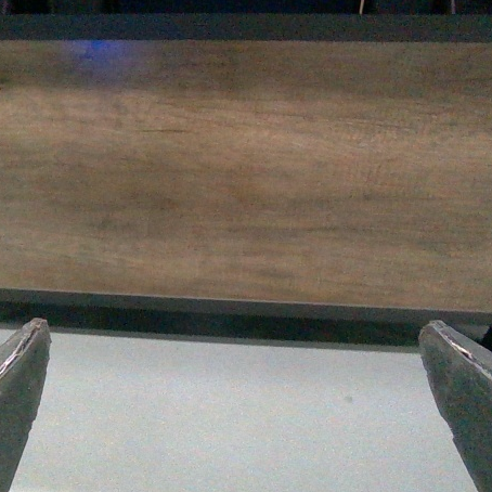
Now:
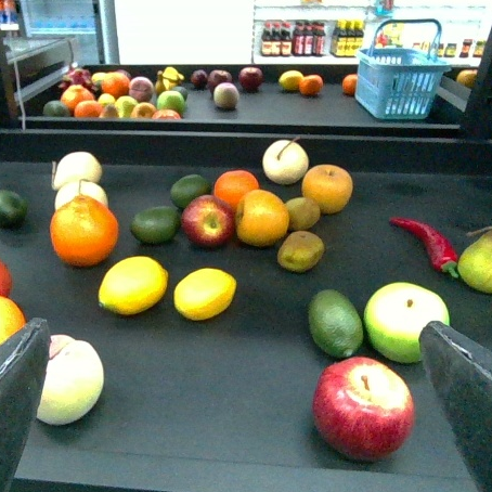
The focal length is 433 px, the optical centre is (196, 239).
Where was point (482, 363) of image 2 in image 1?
on the gripper
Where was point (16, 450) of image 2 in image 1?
on the gripper
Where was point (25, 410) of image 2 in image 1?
on the gripper
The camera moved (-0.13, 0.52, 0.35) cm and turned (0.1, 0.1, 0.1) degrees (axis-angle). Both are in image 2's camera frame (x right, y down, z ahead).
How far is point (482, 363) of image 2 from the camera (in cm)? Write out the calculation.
Match in image 1: it moves with the camera, so can't triangulate
Estimated depth ≈ 8.1 cm
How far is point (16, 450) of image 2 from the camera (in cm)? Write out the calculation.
Match in image 1: it moves with the camera, so can't triangulate
Estimated depth ≈ 8.5 cm
